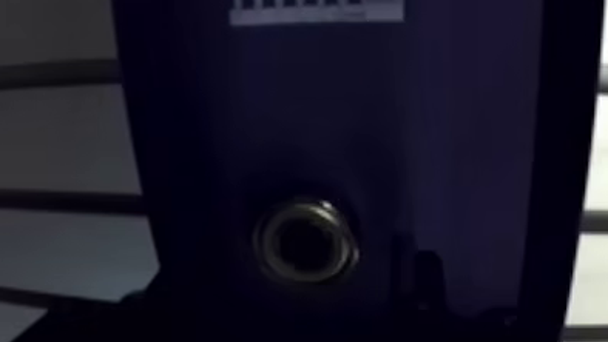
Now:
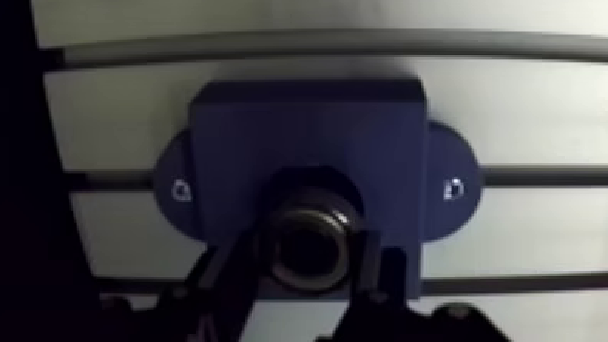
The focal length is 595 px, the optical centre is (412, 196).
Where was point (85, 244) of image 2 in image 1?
out of view
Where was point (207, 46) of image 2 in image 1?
out of view
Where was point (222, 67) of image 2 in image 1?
out of view
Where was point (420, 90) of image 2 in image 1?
out of view
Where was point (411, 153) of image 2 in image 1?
out of view
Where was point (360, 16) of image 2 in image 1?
out of view
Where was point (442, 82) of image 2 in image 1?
out of view
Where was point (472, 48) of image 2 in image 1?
out of view
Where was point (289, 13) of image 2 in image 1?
out of view
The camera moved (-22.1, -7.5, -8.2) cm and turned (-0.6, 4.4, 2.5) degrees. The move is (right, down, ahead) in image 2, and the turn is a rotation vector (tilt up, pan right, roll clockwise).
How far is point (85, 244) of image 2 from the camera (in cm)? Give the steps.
In image 1: out of view, so can't triangulate
Estimated depth ≈ 22.0 cm
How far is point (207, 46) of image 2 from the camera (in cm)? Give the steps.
In image 1: out of view, so can't triangulate
Estimated depth ≈ 19.6 cm
